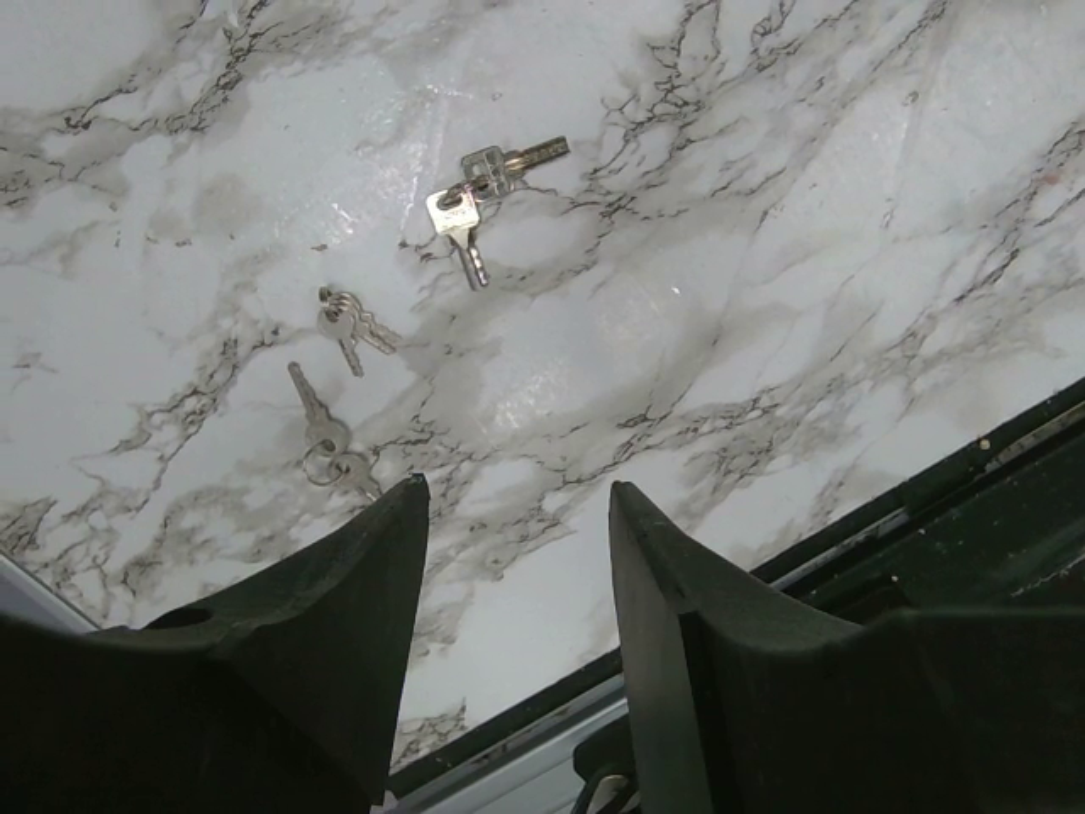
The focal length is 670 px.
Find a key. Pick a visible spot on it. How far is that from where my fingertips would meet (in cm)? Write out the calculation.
Where the fingertips would meet: at (518, 499), depth ≈ 14.9 cm
Key: at (453, 211), depth ≈ 25.8 cm
Forward = object depth - fingertip depth = 25.8 - 14.9 = 10.9 cm
Right of the fingertips ≈ -3.0 cm
Down from the fingertips ≈ -9.8 cm
Straight-line distance = sqrt(forward^2 + right^2 + down^2) = sqrt(10.9^2 + (-3.0)^2 + (-9.8)^2) = 15.0 cm
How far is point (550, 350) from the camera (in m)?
0.283
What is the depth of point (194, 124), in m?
0.246
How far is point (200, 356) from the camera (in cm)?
28.1
